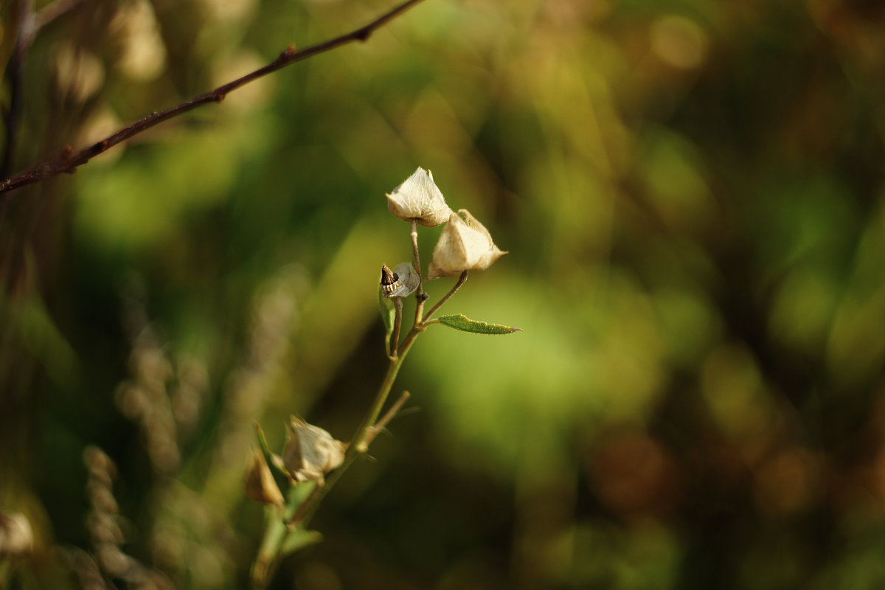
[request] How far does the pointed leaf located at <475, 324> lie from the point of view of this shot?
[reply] ~0.142 meters
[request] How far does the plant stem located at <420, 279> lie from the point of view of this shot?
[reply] ~0.147 meters
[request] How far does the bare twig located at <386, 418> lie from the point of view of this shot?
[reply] ~0.160 meters
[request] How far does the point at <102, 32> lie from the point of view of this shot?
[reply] ~0.198 meters
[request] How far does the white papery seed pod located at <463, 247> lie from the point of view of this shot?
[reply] ~0.139 meters
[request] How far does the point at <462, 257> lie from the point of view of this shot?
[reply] ~0.139 meters
